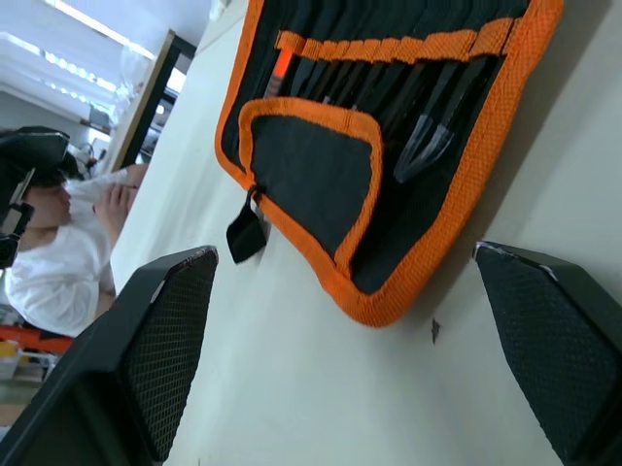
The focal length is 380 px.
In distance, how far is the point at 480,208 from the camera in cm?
10.6

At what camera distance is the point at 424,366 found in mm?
105

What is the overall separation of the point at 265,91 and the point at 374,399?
18.5 cm

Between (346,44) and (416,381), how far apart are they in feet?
0.495

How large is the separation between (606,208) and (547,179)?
0.050 ft

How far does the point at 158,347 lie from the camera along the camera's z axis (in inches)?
2.59

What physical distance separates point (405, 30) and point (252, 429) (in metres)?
0.173

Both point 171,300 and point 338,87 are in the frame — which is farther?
point 338,87

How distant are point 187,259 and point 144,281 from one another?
1.3 cm

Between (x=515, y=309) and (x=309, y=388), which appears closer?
(x=515, y=309)

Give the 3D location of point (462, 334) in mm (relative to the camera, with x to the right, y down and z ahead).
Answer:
(40, 28, 100)

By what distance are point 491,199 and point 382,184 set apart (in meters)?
0.033

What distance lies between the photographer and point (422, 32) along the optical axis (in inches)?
5.23

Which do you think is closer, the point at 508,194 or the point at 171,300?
the point at 171,300

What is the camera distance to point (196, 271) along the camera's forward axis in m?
0.086

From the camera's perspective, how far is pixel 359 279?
12.0 cm

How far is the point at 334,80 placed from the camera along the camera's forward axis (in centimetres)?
18.1

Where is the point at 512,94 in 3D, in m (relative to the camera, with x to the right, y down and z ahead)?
(0.051, -0.034, 0.094)

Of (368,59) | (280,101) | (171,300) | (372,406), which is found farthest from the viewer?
(280,101)

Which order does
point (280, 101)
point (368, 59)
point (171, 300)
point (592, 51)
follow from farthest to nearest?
point (280, 101) > point (368, 59) > point (592, 51) > point (171, 300)

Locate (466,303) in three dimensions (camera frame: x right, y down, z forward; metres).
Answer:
(0.042, 0.020, 0.102)

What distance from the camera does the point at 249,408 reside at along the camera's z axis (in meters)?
0.169

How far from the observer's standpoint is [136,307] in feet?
0.209
